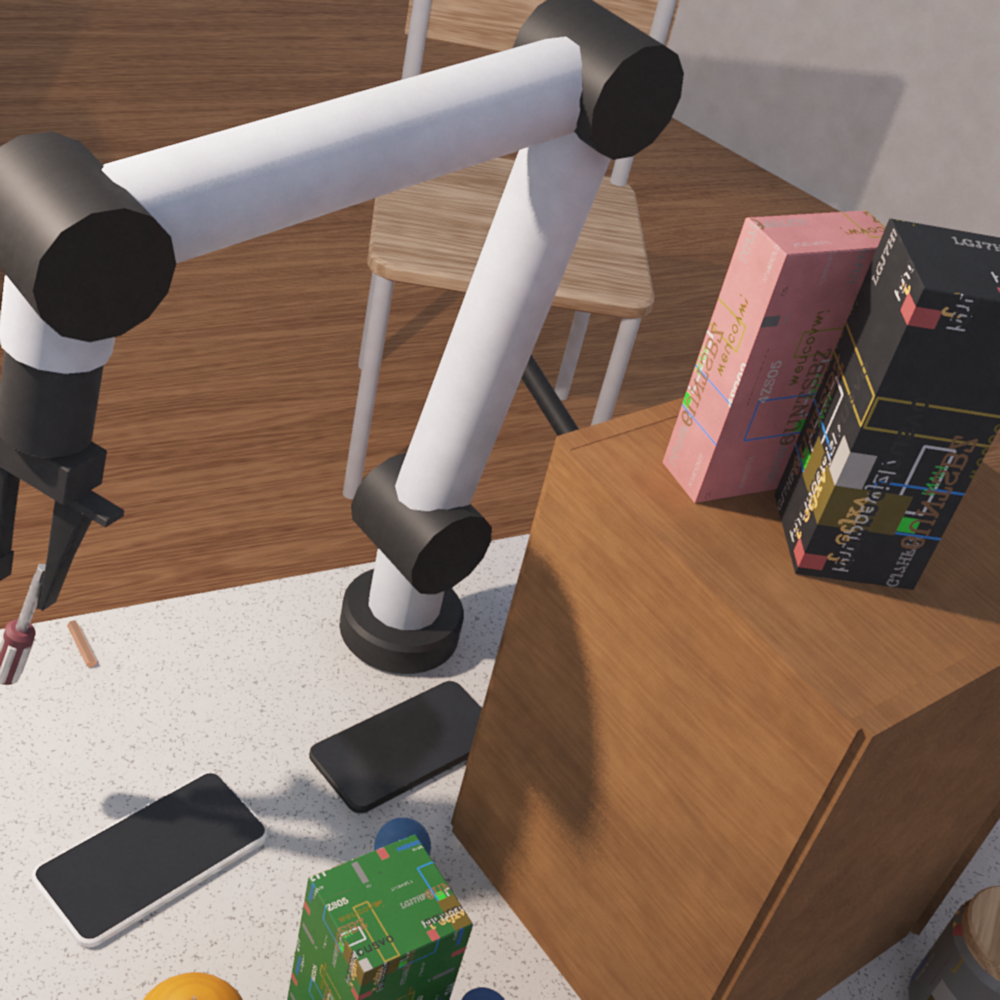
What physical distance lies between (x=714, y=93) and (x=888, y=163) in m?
0.542

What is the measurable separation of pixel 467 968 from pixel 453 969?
0.179 metres

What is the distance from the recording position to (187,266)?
9.004ft

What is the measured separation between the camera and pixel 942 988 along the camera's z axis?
3.215 ft

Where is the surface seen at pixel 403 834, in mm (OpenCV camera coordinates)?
(-71, 246, 1005)

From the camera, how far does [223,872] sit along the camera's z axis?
1000 millimetres

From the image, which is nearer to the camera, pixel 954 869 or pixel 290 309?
pixel 954 869

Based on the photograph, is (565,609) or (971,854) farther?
(971,854)

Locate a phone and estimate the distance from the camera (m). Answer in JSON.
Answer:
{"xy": [399, 747], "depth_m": 1.110}

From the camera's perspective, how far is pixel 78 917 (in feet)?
3.091

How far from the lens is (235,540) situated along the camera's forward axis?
85.27 inches

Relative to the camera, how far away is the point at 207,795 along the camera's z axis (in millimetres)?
1039

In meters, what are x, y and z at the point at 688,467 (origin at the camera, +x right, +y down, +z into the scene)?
(0.111, -0.019, 0.805)

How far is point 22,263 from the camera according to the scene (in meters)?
0.716

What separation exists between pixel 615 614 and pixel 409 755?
0.345m

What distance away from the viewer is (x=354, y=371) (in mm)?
2578

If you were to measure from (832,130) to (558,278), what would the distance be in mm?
2702

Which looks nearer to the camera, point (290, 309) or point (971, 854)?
point (971, 854)
